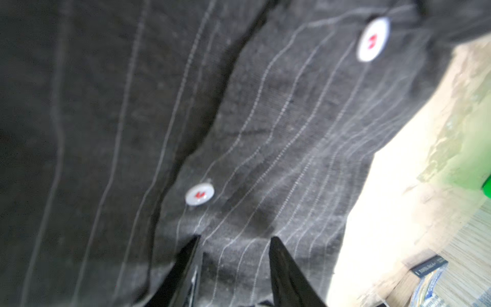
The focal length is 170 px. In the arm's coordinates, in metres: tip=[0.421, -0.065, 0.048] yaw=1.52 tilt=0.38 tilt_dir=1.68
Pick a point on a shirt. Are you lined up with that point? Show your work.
Shirt: at (156, 97)
Going straight down, the gripper lands at: (230, 239)
Gap right in the picture: about -0.026 m
Gap up in the picture: about 0.076 m
Picture right, in the arm's axes = (cos(yaw), sin(yaw)) = (cos(1.52), sin(1.52)) = (0.051, 0.999)
Picture up, in the arm's axes = (-sin(yaw), cos(yaw)) = (-0.999, 0.051)
Move = gap right * picture right + gap up * picture up = -0.026 * (0.051, 0.999) + 0.076 * (-0.999, 0.051) = (-0.077, -0.022) m
Target = tip + move = (0.421, -0.065) + (-0.077, -0.022) = (0.344, -0.087) m
Length of the move = sqrt((-0.077)^2 + (-0.022)^2) = 0.080 m
Lined up (within 0.02 m)? 0.080 >= 0.02, so no
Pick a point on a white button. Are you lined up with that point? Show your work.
White button: at (374, 37)
Going straight down, the gripper lands at: (230, 239)
Gap right in the picture: about 0.055 m
Gap up in the picture: about 0.095 m
Picture right, in the arm's axes = (cos(yaw), sin(yaw)) = (cos(1.52), sin(1.52)) = (0.051, 0.999)
Picture up, in the arm's axes = (-sin(yaw), cos(yaw)) = (-0.999, 0.051)
Move = gap right * picture right + gap up * picture up = 0.055 * (0.051, 0.999) + 0.095 * (-0.999, 0.051) = (-0.092, 0.060) m
Target = tip + move = (0.421, -0.065) + (-0.092, 0.060) = (0.329, -0.005) m
Length of the move = sqrt((-0.092)^2 + 0.060^2) = 0.110 m
Lined up (within 0.02 m)? 0.110 >= 0.02, so no
